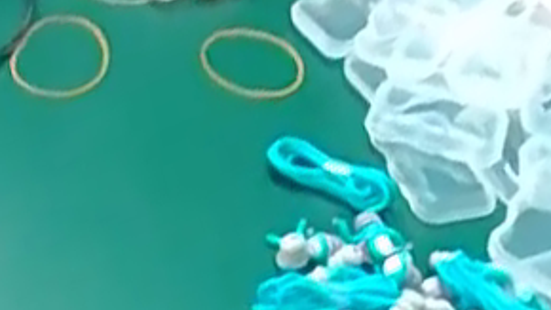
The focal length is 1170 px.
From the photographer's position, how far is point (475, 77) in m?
0.499

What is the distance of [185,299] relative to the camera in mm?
404

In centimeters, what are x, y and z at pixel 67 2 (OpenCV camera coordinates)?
(-9.1, -6.6, 50.6)

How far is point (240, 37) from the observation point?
51.7cm

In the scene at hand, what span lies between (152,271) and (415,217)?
113mm

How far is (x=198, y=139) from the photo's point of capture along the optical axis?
462 millimetres

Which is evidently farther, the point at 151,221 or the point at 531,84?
the point at 531,84

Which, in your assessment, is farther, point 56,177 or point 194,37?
point 194,37

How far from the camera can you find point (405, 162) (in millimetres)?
476

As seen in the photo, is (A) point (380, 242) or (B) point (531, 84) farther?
(B) point (531, 84)

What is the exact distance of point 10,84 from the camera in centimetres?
46.2

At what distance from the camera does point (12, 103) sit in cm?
45.5

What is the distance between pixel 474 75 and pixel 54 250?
0.196 meters

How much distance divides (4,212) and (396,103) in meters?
0.173

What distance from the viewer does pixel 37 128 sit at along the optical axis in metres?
0.450

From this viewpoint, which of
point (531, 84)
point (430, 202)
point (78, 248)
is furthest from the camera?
point (531, 84)

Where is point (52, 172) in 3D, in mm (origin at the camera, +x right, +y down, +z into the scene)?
(-84, 6, 438)

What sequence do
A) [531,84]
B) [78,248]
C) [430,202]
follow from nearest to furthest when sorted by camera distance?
[78,248] < [430,202] < [531,84]

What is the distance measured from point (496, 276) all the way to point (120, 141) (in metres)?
0.151

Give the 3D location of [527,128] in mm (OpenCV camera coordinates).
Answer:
(103, -11, 491)

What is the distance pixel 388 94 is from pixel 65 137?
0.135m

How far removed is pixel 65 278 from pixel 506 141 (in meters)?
0.192

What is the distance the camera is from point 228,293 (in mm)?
409
